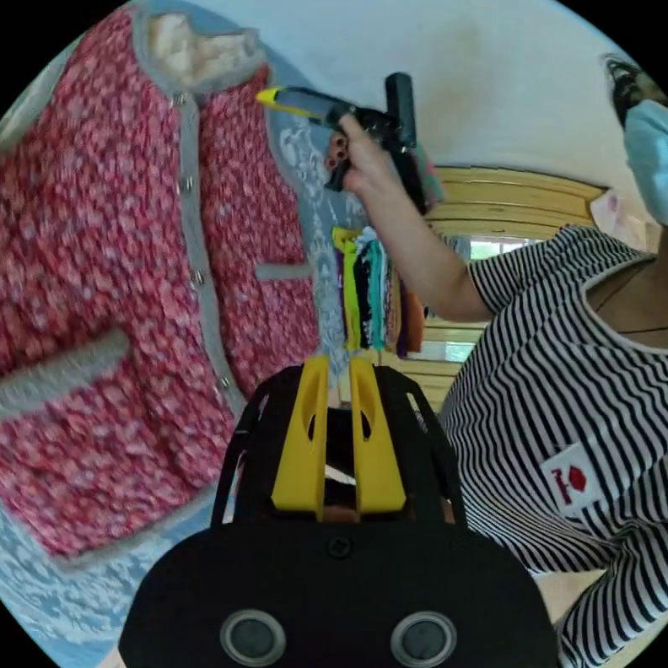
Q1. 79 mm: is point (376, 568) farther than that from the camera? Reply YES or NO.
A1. NO

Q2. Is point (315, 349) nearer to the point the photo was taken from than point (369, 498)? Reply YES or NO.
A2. NO

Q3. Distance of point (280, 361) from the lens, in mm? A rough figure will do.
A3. 341

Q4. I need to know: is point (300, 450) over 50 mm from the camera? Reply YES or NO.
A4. YES

